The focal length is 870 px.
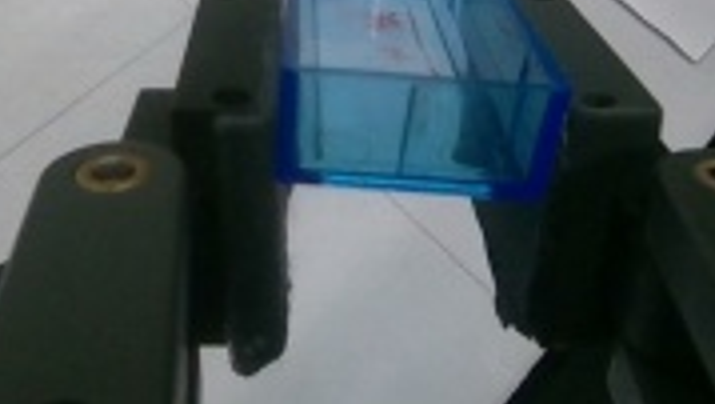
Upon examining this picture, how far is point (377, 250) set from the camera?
18.8 centimetres

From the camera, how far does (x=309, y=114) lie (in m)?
0.085

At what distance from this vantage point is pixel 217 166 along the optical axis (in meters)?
0.082

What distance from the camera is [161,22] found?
0.642 ft

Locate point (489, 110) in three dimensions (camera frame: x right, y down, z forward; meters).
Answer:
(0.013, -0.009, 0.085)

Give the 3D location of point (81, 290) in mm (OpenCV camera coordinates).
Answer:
(-20, 6, 62)

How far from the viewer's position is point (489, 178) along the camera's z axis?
3.46 inches

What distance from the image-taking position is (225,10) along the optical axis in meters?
0.103

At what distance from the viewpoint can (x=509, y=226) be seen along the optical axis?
0.100 meters

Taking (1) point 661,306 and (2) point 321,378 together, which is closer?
(1) point 661,306

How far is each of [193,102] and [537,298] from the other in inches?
1.61

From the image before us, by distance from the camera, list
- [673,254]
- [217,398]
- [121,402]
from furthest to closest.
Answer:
[217,398]
[673,254]
[121,402]

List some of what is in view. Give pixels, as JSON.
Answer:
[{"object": "clear blue cap", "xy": [409, 58]}]

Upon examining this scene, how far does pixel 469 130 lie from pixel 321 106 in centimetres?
1.5

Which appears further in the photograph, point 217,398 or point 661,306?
point 217,398

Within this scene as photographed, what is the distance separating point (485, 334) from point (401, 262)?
0.023 meters

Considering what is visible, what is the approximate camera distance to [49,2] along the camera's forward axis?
190mm
